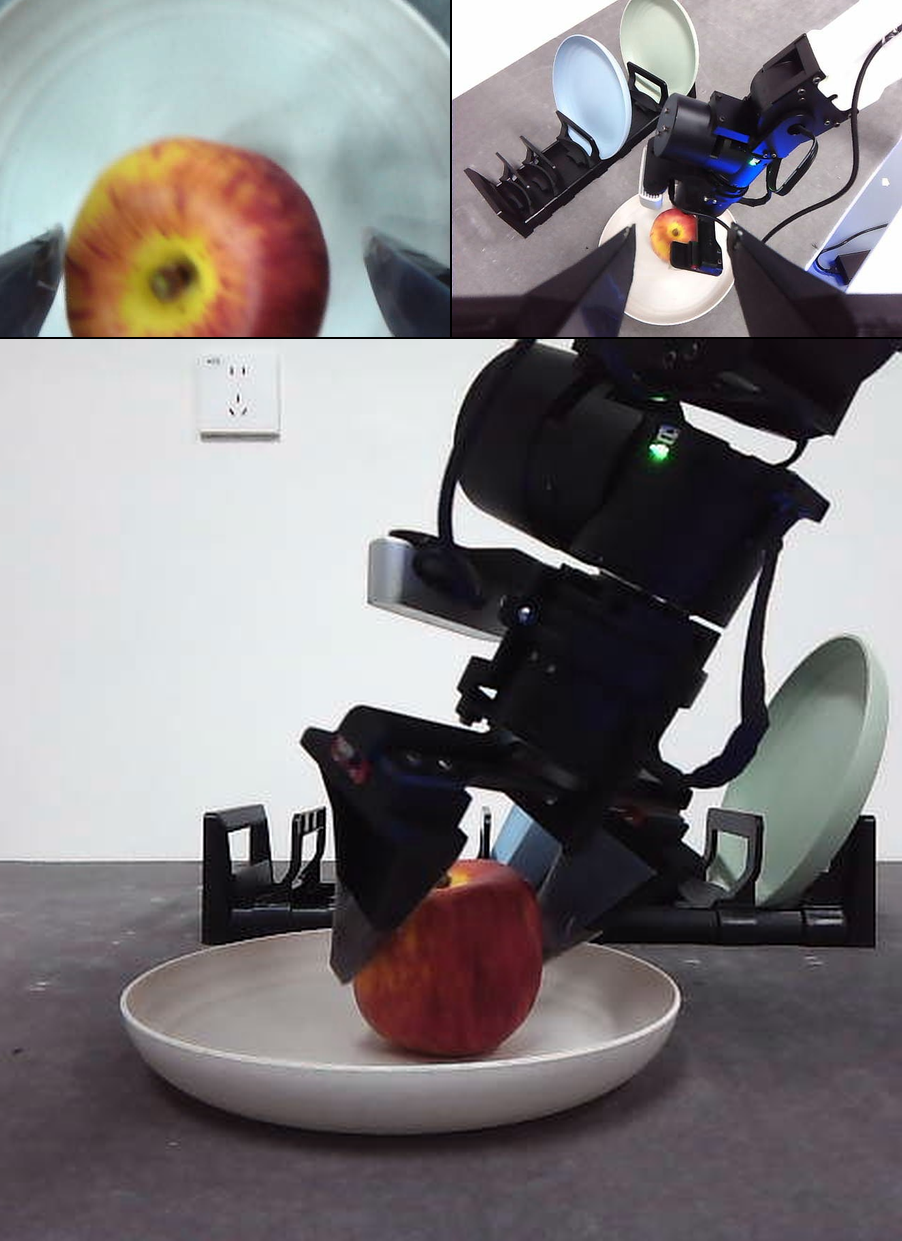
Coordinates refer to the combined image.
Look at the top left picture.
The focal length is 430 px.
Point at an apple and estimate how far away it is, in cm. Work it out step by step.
Pixel: (196, 259)
Endpoints: (67, 262), (328, 262)
Size in pixels = 328 − 67 = 261 px
Physical size ≈ 6.1 cm
Depth = focal length × physical size / size in pixels = 430 × 6.1 / 261 = 10.0 cm
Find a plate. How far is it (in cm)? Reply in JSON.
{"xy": [239, 53], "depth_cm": 17.0}
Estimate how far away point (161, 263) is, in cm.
9.7
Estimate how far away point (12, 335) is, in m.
0.10
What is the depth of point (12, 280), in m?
0.10
